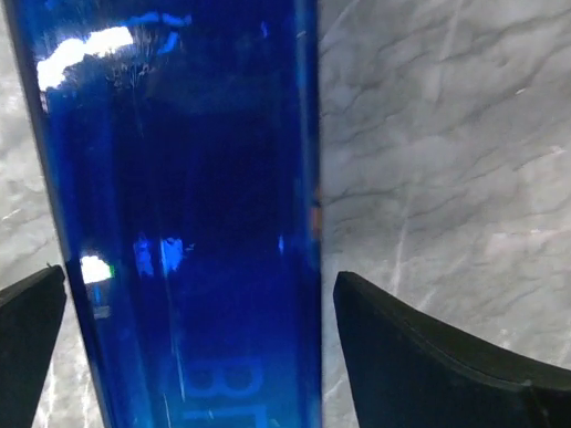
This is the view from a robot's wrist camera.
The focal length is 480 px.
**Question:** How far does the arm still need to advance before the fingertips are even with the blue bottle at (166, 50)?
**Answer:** Something like 30 millimeters.

